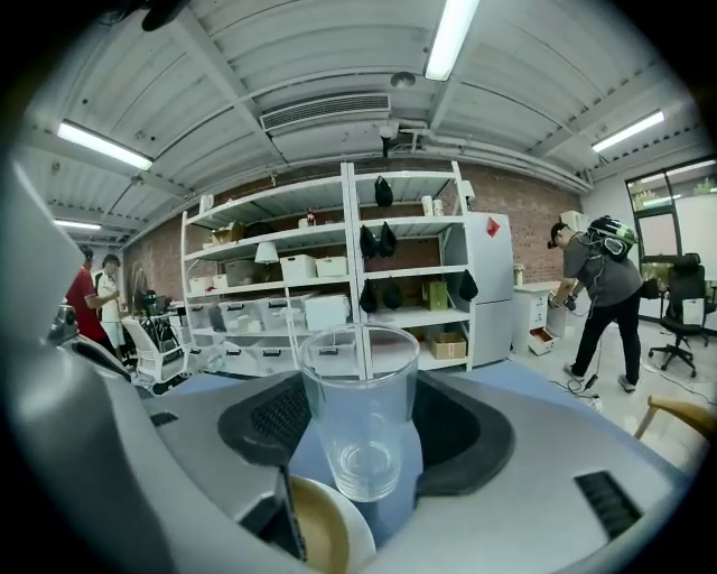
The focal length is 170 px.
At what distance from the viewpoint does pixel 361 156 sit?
173.9cm

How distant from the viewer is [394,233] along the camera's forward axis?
167.8cm

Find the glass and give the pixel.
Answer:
(361, 410)

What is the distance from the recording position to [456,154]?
1.604m

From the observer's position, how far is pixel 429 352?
1600 millimetres

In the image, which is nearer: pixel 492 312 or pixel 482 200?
pixel 492 312

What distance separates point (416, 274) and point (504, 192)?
2171mm

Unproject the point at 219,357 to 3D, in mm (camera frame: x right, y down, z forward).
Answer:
(-1466, 688, 1362)

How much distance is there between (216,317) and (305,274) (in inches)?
39.70

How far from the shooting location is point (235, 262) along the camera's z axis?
135.4 cm

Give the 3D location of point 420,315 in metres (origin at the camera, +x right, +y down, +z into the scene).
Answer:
(0.540, 0.236, 1.500)

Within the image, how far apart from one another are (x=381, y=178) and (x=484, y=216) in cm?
99.8

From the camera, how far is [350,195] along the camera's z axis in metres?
1.272

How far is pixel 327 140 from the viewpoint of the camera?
4.926ft

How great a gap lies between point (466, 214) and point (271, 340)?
2114mm

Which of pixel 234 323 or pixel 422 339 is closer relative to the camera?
pixel 234 323

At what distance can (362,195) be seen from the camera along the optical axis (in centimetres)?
159.9

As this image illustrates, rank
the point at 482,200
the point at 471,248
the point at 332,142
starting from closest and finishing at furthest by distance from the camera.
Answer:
the point at 471,248
the point at 332,142
the point at 482,200
